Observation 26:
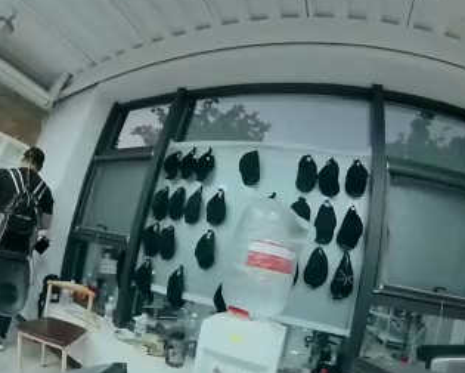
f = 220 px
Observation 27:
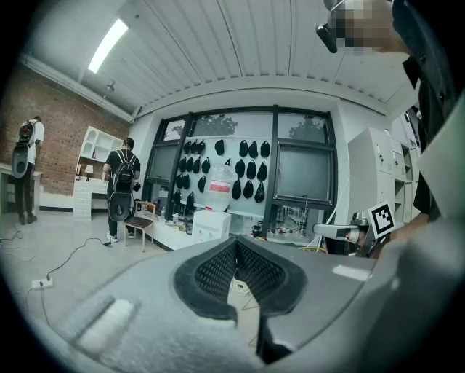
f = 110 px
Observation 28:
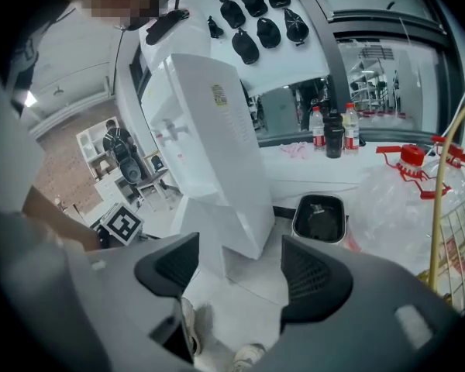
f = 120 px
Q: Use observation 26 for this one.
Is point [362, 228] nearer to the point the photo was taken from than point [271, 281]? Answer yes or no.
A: no
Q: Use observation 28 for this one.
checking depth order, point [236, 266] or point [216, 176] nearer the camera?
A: point [216, 176]
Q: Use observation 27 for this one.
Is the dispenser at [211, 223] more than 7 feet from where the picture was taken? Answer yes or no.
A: no
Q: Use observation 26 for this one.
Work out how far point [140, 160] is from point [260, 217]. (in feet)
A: 5.3 feet
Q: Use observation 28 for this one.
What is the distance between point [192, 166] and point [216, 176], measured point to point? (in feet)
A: 0.5 feet
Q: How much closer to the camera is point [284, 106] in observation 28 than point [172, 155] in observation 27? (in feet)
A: 4.4 feet
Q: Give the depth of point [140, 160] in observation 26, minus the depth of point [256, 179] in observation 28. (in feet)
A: 5.2 feet
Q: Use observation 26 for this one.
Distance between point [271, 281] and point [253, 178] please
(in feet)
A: 3.3 feet
